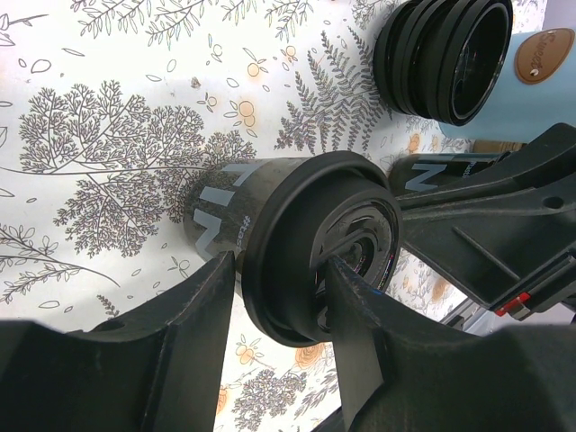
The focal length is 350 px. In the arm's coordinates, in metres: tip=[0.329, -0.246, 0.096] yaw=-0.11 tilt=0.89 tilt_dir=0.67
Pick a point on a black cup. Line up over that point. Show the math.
Black cup: pixel (286, 213)
Going straight down, the gripper lands at: (221, 234)
Gap right in the image ≈ -0.001 m
Gap up in the image ≈ 0.023 m
Image right, in the arm's axes = (cos(yaw), sin(yaw)) = (cos(-0.11), sin(-0.11)) = (0.994, -0.110)
Image up, in the arm's axes = (-sin(yaw), cos(yaw)) = (0.110, 0.994)
Move = gap right × image right + gap up × image up = -0.001 × (0.994, -0.110) + 0.023 × (0.110, 0.994) = (0.002, 0.023) m
Goal = tip + move = (0.329, -0.246) + (0.002, 0.023) = (0.331, -0.223) m
Length of the move = √(0.002² + 0.023²) = 0.023 m
Lined up to begin with (within 0.02 m)? 0.023 ≥ 0.02, so no
